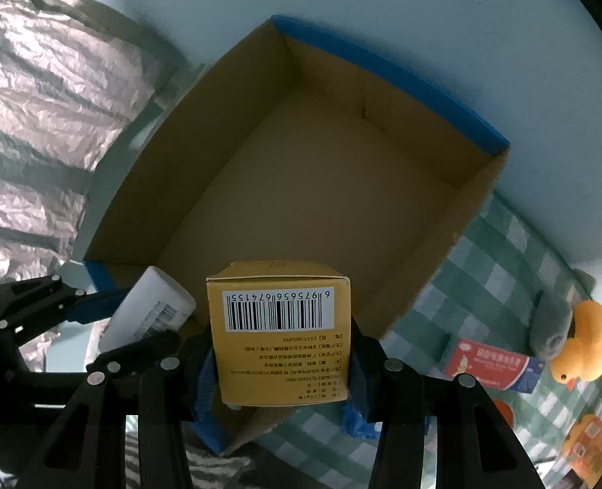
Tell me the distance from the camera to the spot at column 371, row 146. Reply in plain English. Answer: The camera is 24.1 centimetres from the spot at column 371, row 146.
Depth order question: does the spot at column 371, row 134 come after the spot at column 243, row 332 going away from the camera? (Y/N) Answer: Y
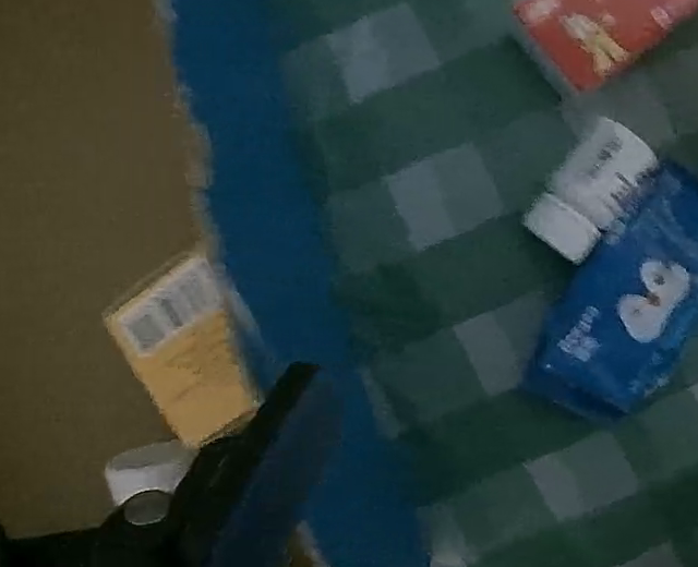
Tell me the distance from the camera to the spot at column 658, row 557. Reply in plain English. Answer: The camera is 23.5 centimetres from the spot at column 658, row 557.
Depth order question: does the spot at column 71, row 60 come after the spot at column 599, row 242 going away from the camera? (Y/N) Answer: Y
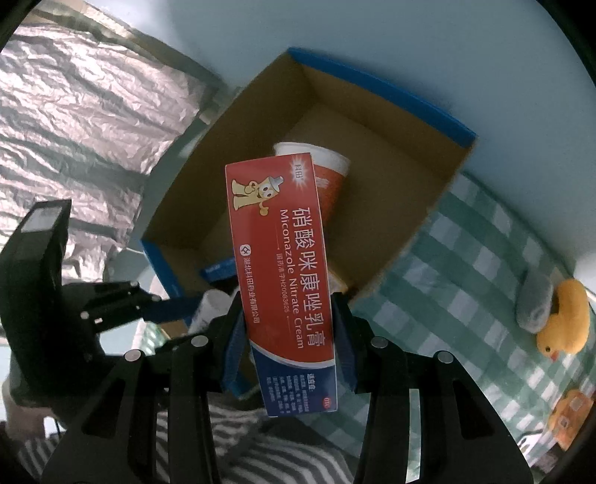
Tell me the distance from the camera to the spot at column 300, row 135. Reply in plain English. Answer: The camera is 27.7 centimetres from the spot at column 300, row 135.
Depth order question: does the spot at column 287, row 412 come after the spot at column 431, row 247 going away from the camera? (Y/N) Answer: N
